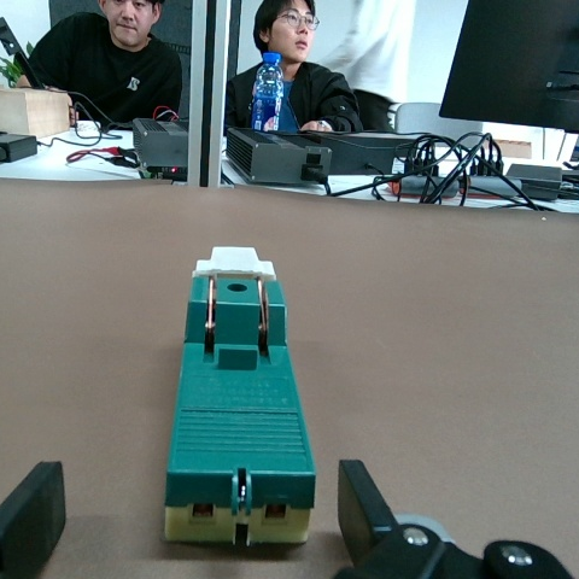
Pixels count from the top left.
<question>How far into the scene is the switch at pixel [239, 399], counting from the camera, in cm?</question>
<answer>about 15.5 centimeters</answer>
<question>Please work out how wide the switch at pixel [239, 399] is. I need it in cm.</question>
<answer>about 4.1 centimeters</answer>
